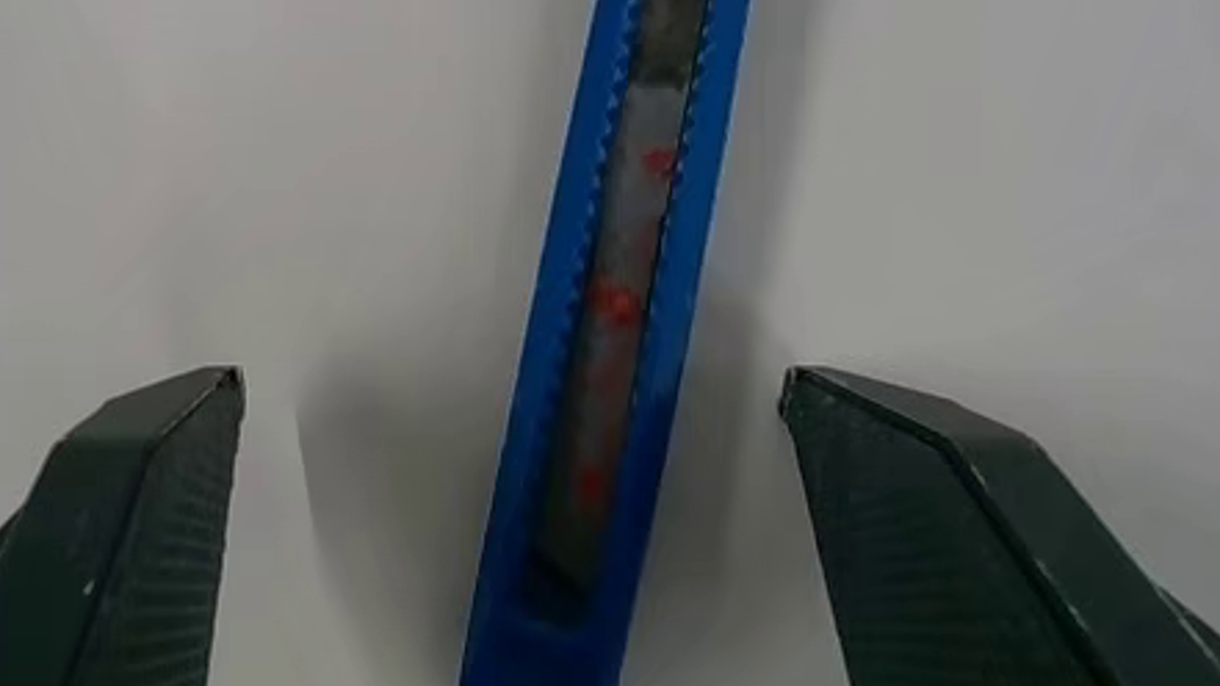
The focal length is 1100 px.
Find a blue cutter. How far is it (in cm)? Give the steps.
Pixel: (607, 336)
Edge pixels: (556, 185), (710, 216)
Apparent span = √((710 - 556)² + (216 - 185)²) = 157 px
Real span ≈ 1.5 cm
Depth = focal length × real span / apparent span = 1100 × 1.5 / 157 = 10.5 cm
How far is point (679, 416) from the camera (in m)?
0.11
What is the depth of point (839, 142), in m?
0.11
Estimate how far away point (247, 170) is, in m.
0.13
